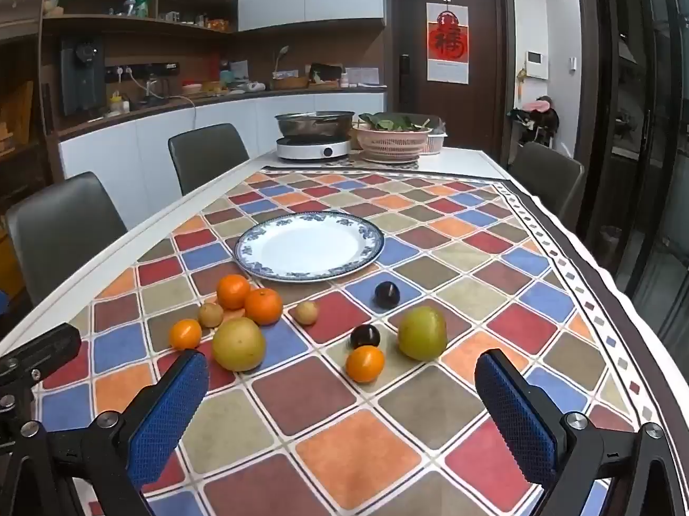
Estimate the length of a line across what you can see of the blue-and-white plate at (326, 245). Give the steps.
Real size ≈ 21.4 cm
Edge pixels: (235, 251), (383, 243)
Size in pixels = √((383 - 235)² + (251 - 243)²) = 148 px
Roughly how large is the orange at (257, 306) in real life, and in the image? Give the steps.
Real size ≈ 4.0 cm
Edge pixels: (244, 306), (282, 306)
Size in pixels = 282 - 244 = 38 px
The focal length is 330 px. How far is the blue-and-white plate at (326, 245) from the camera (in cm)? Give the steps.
Distance = focal length × real size / size in pixels = 330 × 21.4 / 148 = 47.7 cm
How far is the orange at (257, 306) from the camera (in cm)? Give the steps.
Distance = focal length × real size / size in pixels = 330 × 4.0 / 38 = 34.7 cm
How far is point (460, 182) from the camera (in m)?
0.801
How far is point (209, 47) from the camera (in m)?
1.937
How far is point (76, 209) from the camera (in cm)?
70.7
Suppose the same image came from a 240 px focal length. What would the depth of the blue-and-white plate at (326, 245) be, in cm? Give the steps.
Distance = focal length × real size / size in pixels = 240 × 21.4 / 148 = 34.7 cm
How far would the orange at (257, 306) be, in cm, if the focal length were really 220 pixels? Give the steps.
Distance = focal length × real size / size in pixels = 220 × 4.0 / 38 = 23.2 cm
